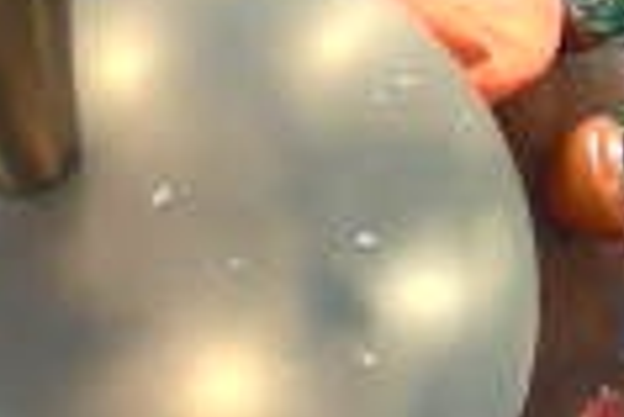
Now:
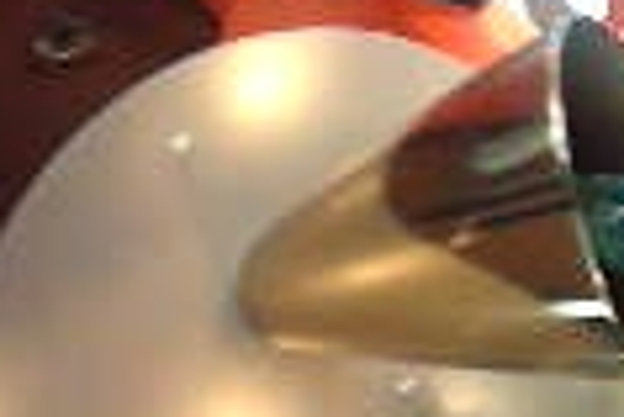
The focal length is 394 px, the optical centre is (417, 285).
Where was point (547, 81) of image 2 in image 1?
moved
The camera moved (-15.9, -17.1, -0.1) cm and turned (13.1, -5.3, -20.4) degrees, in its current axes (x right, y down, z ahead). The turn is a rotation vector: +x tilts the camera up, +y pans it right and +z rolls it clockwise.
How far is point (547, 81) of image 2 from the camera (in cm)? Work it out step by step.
In image 1: it moved, so can't triangulate
Estimated depth ~ 6.5 cm
